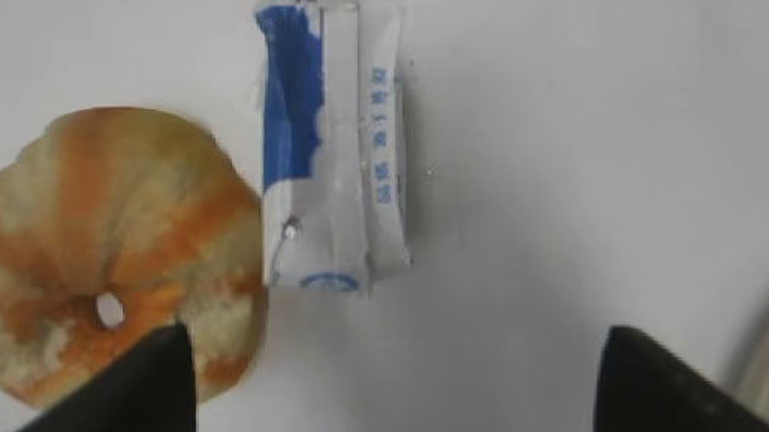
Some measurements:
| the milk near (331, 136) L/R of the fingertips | left |
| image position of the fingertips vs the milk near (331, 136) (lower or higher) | lower |
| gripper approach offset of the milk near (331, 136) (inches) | 2 |
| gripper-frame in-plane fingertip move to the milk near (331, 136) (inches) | left 1 and up 1 |
